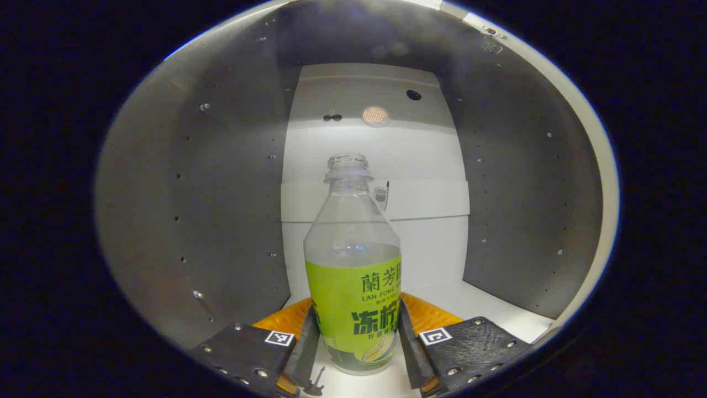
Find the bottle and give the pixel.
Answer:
[353,276]

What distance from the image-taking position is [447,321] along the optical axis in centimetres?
7.0

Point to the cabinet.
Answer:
(221,193)

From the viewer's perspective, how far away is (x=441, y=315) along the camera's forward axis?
7.8 centimetres
